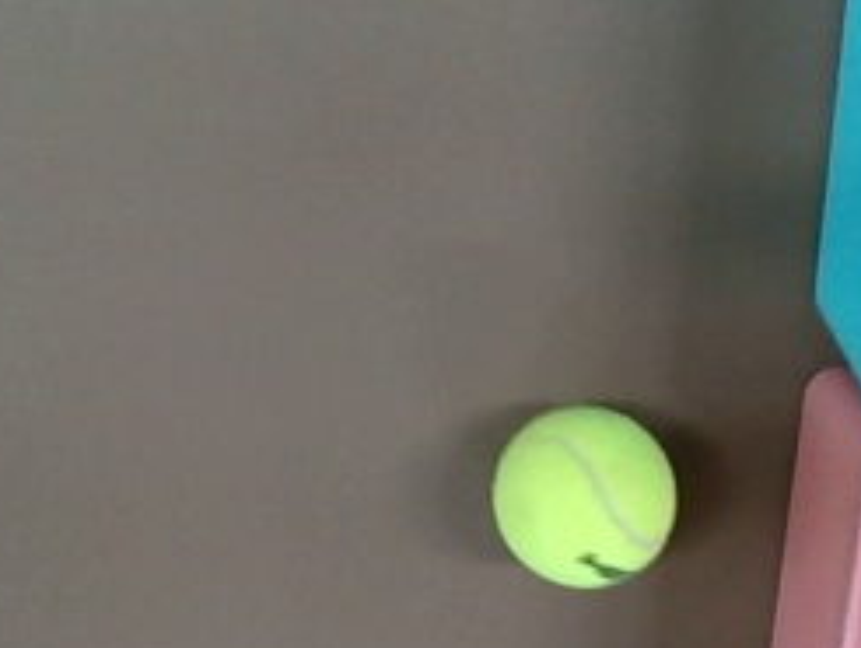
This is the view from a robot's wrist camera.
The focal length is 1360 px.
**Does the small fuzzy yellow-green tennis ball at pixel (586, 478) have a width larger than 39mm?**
yes

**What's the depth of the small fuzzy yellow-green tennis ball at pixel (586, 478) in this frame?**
about 48.4cm

